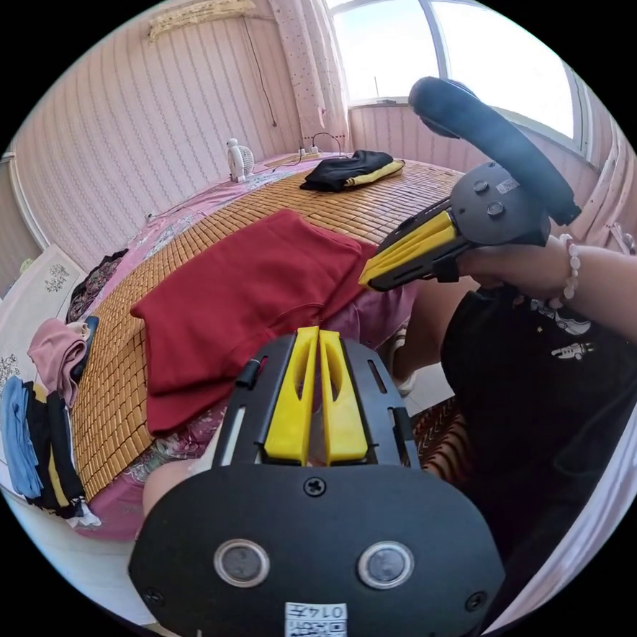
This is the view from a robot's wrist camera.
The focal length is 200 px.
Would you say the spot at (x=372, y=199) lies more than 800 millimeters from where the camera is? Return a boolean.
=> False
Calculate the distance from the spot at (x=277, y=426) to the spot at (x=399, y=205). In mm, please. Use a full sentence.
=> The actual distance between the spot at (x=277, y=426) and the spot at (x=399, y=205) is close to 660 millimeters.
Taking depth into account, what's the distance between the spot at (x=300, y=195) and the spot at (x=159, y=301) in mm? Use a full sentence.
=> The distance separating the spot at (x=300, y=195) and the spot at (x=159, y=301) is roughly 641 millimeters.
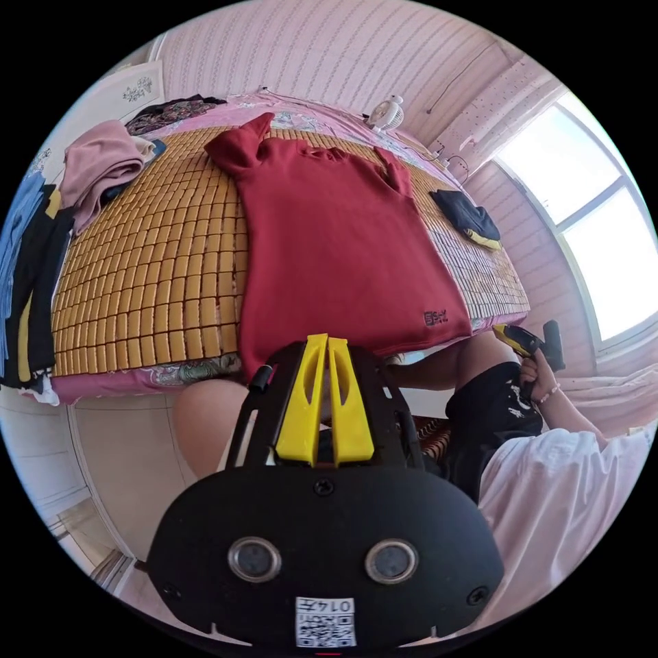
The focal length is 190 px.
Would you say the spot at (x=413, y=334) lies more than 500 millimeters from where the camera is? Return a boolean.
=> False
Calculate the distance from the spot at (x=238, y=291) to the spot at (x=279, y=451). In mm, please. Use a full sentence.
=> The actual distance between the spot at (x=238, y=291) and the spot at (x=279, y=451) is close to 265 millimeters.
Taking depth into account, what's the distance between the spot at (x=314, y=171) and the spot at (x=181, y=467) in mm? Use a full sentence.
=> The distance separating the spot at (x=314, y=171) and the spot at (x=181, y=467) is roughly 1152 millimeters.
